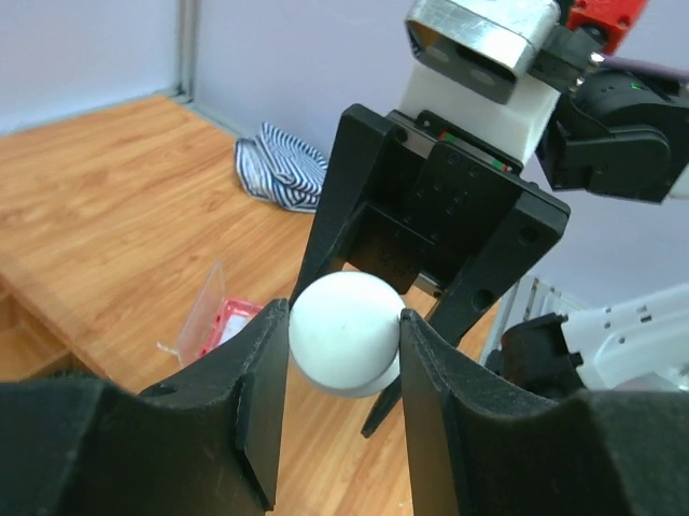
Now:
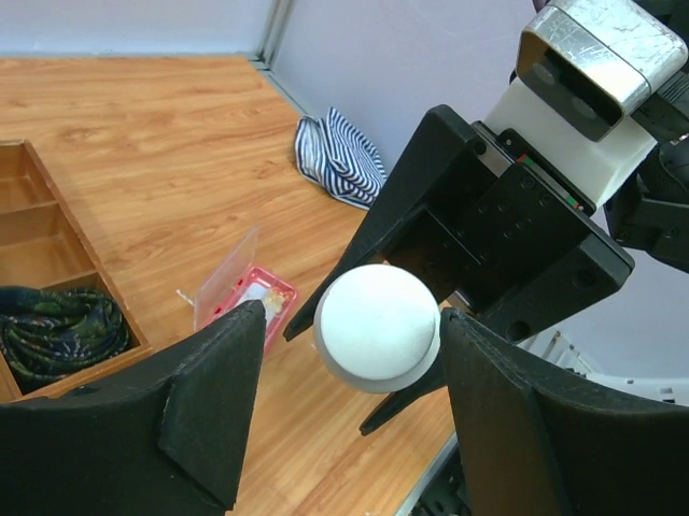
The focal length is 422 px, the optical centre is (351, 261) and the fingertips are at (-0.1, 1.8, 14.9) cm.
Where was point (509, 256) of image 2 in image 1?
[456, 233]
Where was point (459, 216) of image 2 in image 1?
[402, 204]
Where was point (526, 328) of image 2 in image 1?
[490, 294]
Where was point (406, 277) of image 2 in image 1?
[362, 279]
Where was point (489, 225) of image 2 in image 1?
[430, 205]
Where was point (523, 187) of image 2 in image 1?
[451, 163]
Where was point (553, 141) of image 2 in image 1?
[467, 112]
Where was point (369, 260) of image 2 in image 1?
[328, 269]
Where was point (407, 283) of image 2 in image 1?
[365, 285]
